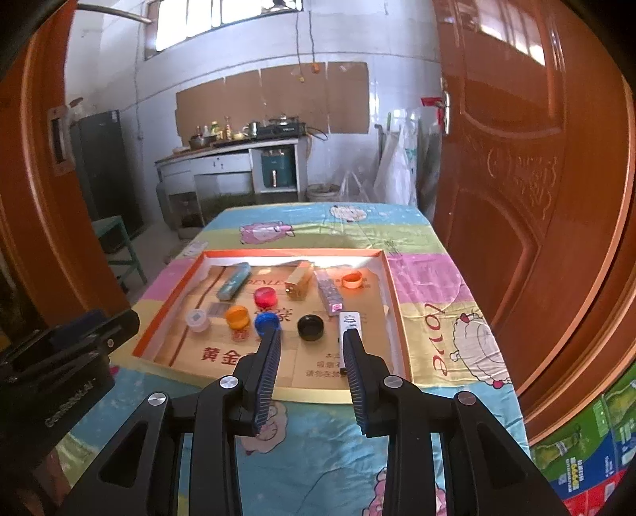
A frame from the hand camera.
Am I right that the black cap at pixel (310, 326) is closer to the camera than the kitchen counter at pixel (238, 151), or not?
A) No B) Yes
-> B
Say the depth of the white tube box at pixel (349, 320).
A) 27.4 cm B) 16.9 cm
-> A
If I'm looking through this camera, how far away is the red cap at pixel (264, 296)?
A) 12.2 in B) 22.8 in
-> A
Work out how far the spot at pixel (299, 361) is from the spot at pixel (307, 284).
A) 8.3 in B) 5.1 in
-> B
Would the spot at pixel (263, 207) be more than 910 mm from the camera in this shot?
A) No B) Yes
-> A
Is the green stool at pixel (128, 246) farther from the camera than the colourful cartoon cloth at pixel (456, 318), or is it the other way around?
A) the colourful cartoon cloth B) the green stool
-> B
